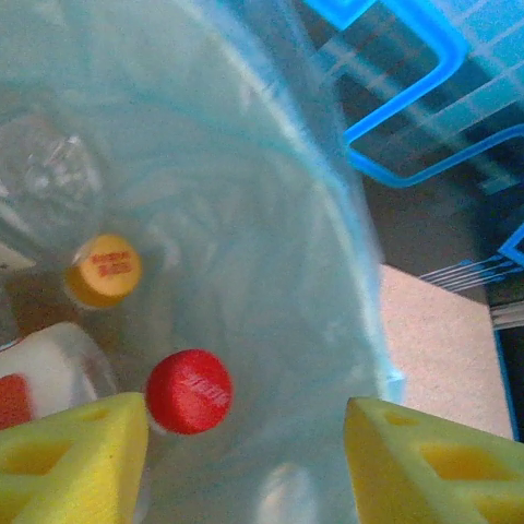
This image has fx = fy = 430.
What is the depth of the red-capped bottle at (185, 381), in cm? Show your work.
Real span: about 2.9 cm
Edge pixels: (176, 353), (202, 431)
Span in the image = sqrt((202 - 176)^2 + (431 - 353)^2) = 82 px
Distance = focal length * real span / span in the image = 430 * 2.9 / 82 = 15.2 cm
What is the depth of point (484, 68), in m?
0.338
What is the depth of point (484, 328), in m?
0.840
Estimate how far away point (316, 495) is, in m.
0.138
